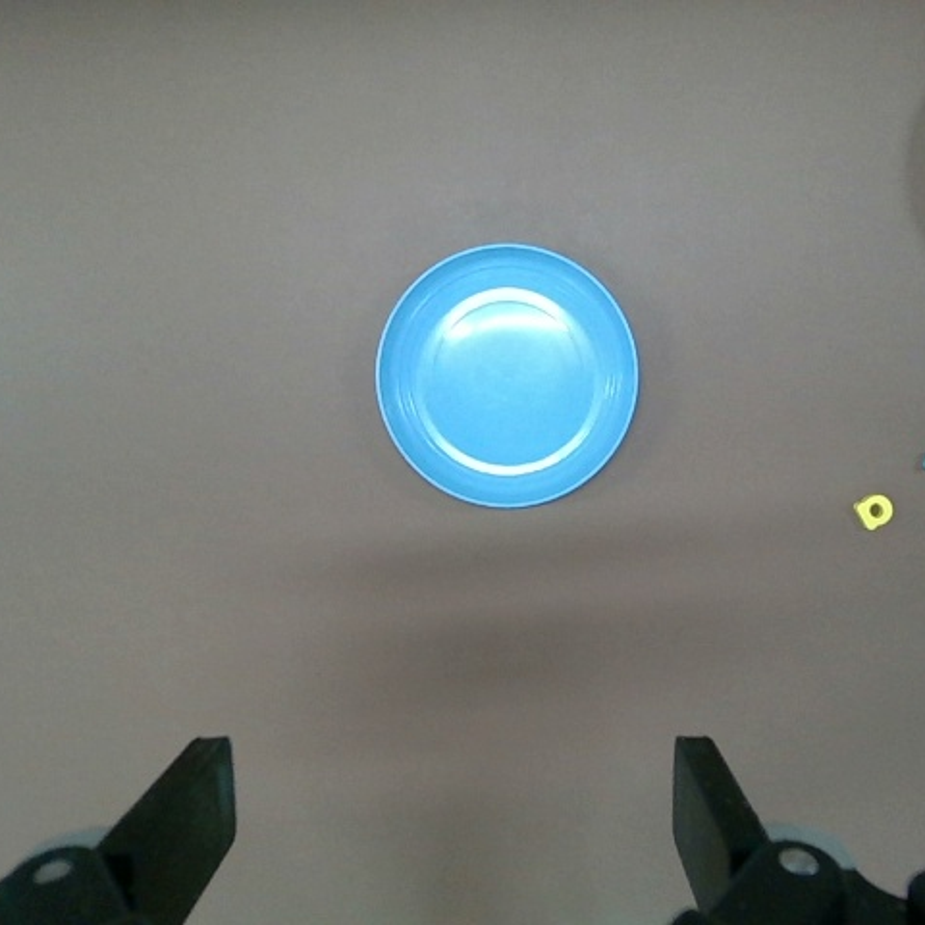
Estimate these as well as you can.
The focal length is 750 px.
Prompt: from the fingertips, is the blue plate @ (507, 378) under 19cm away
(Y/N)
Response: N.

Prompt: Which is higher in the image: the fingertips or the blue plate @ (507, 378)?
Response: The blue plate @ (507, 378).

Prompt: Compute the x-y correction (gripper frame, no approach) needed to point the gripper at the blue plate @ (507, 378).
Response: 1.3cm right, 9.7cm up.

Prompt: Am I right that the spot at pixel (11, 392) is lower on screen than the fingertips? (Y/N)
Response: N.

